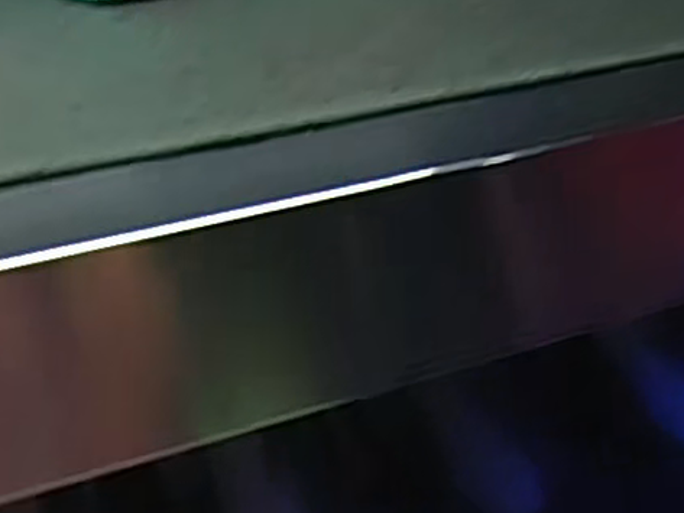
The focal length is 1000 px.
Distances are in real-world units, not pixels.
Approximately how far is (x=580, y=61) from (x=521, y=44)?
27 millimetres

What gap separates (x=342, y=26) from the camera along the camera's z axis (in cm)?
44.8

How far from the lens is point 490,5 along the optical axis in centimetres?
48.1

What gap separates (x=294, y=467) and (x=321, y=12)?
41.9 centimetres

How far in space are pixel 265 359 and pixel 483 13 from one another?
27.9cm

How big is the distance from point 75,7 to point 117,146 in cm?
13.9

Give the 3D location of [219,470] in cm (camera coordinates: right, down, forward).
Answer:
(-9.5, 16.5, 76.3)

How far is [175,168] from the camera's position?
34.8 centimetres

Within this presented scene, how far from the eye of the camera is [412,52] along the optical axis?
42.7cm

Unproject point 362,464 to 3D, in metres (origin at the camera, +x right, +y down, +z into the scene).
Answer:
(0.016, 0.166, 0.795)

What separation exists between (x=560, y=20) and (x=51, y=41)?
0.228 meters

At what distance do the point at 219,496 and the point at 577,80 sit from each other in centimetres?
46.7

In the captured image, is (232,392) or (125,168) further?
(232,392)

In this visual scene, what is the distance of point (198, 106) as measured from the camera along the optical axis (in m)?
0.383

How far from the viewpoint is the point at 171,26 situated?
1.468ft

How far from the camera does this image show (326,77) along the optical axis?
406 millimetres

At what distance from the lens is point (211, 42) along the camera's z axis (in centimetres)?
43.3

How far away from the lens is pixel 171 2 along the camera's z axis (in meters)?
0.472

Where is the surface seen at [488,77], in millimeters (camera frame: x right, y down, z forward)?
(58, -72, 410)
